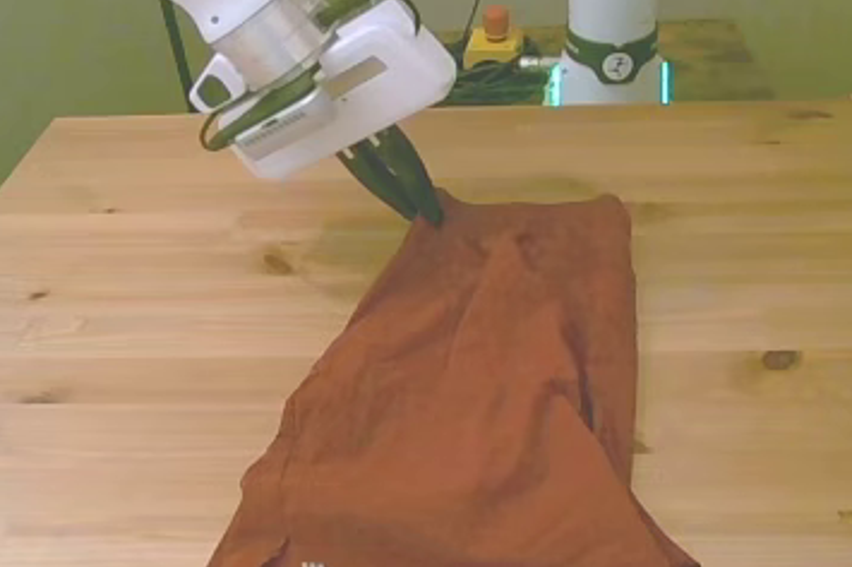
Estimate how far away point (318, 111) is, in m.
0.72
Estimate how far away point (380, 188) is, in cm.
75.8
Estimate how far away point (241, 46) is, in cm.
66.4
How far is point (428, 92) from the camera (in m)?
0.68
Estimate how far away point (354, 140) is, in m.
0.74
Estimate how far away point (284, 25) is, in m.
0.66
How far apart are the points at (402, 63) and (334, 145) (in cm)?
10.3
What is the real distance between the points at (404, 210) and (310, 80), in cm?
13.8
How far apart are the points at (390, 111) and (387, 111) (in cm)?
0.2
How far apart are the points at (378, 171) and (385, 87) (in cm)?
8.9
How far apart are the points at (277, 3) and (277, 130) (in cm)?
11.8
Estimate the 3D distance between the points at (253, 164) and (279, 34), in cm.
14.4
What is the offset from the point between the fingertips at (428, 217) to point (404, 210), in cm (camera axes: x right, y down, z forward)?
-1.9, -0.6, -1.3
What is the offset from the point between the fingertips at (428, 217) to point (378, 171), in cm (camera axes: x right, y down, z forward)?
-3.8, -3.7, -2.8
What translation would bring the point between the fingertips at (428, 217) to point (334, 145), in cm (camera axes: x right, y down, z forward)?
-7.0, -5.7, -4.5
